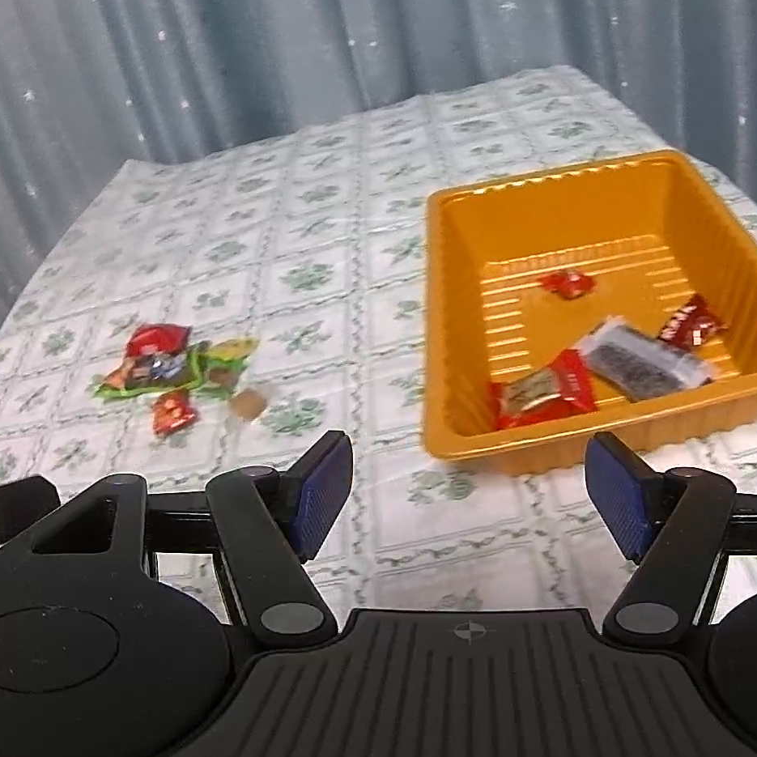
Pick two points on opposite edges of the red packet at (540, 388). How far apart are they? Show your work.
Physical size ≈ 5.8 cm
Edge pixels: (493, 399), (589, 377)
Size in pixels = √((589 - 493)² + (399 - 377)²) = 98 px
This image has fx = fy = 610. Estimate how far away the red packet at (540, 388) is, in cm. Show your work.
Depth = focal length · physical size / size in pixels = 610 · 5.8 / 98 = 36.1 cm
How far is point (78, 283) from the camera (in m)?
0.636
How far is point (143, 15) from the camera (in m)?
0.797
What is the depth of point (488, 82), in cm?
90.1
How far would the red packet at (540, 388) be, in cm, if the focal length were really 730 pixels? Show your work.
Depth = focal length · physical size / size in pixels = 730 · 5.8 / 98 = 43.2 cm
